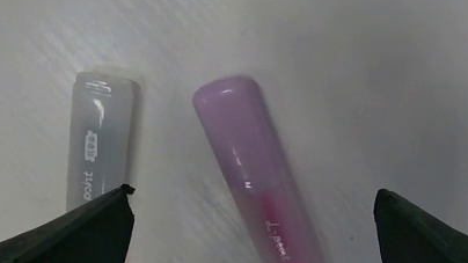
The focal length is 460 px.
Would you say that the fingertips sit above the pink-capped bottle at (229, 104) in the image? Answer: no
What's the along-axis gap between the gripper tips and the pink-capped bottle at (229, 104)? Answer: 3.8 centimeters
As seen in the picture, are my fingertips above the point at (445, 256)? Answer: yes
